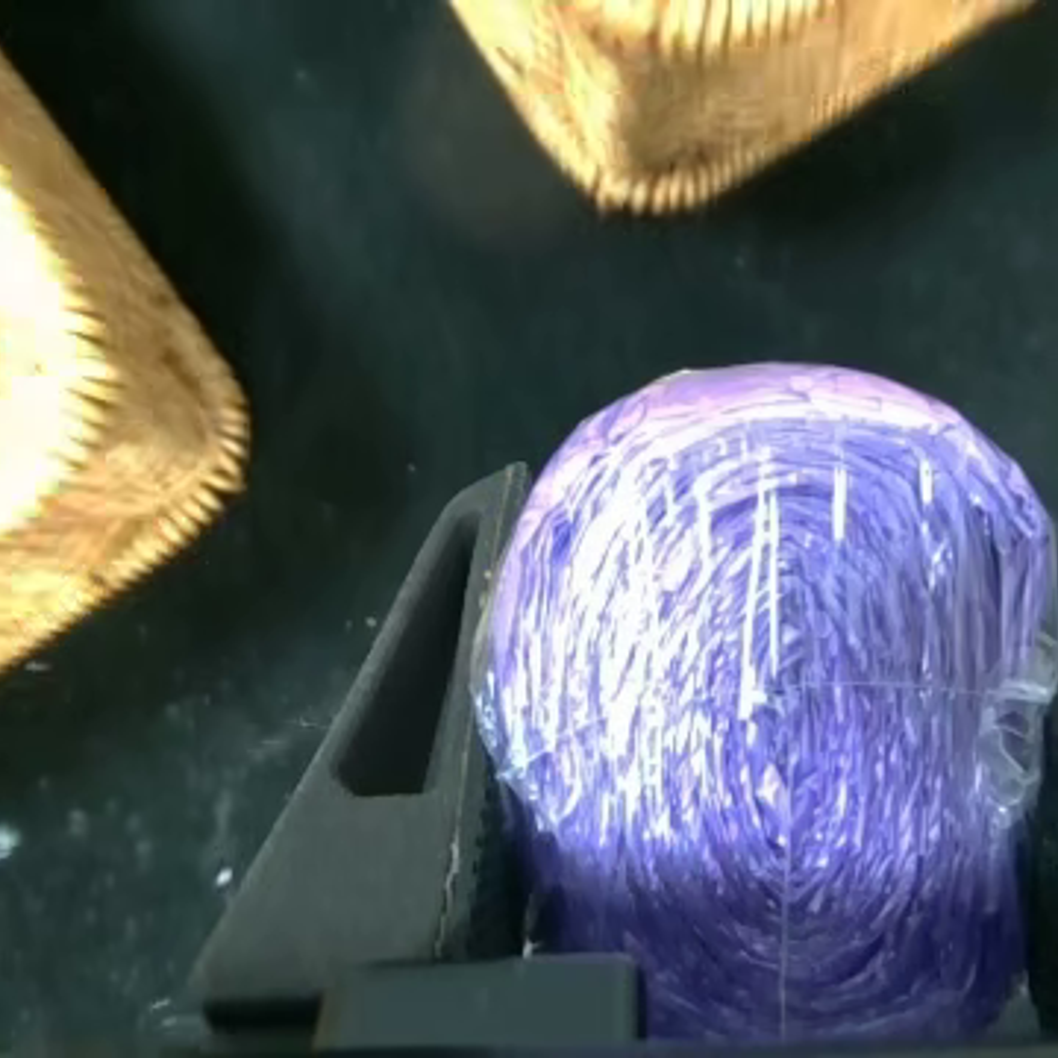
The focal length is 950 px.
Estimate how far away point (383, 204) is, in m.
0.20
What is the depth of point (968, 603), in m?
0.08
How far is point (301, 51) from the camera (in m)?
0.20
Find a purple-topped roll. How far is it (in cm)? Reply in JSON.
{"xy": [771, 650], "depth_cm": 7.2}
